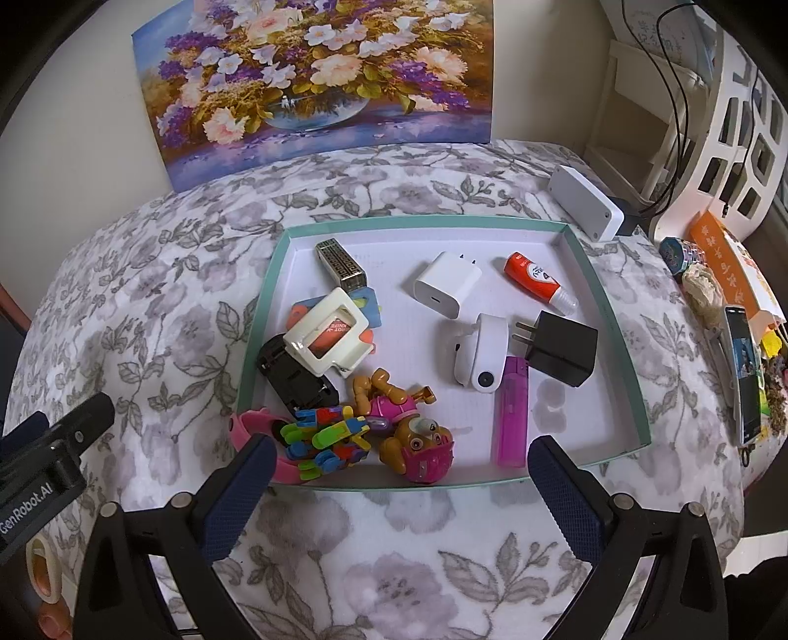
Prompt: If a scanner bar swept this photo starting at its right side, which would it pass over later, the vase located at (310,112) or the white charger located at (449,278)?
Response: The vase.

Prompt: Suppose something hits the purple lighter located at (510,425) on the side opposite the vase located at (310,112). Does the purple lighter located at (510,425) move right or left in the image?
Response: Left.

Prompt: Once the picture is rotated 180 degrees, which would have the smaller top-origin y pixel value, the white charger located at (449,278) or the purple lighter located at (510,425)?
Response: The purple lighter.

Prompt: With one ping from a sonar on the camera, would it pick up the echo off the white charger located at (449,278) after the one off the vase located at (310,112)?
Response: No.

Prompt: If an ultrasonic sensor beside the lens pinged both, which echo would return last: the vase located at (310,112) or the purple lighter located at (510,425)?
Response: The vase.

